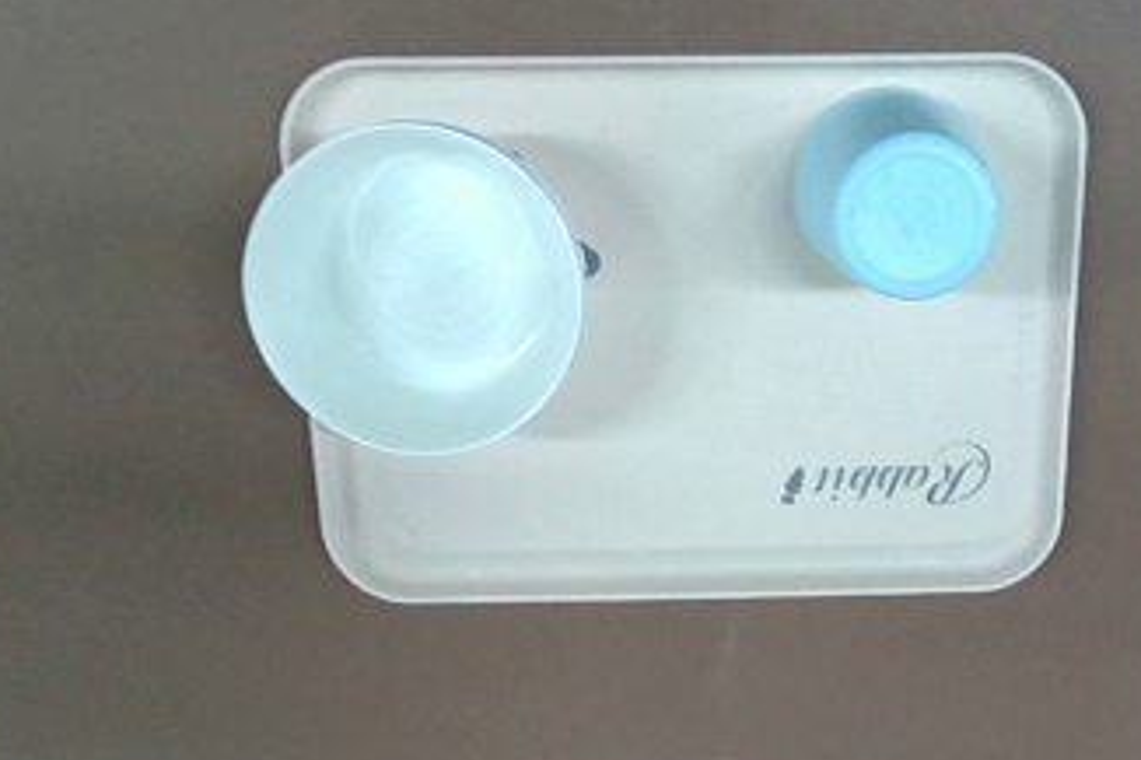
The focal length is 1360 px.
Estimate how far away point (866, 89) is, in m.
0.519
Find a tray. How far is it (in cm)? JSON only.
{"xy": [764, 425], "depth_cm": 55.9}
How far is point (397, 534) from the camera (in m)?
0.568
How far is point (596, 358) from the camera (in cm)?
54.8
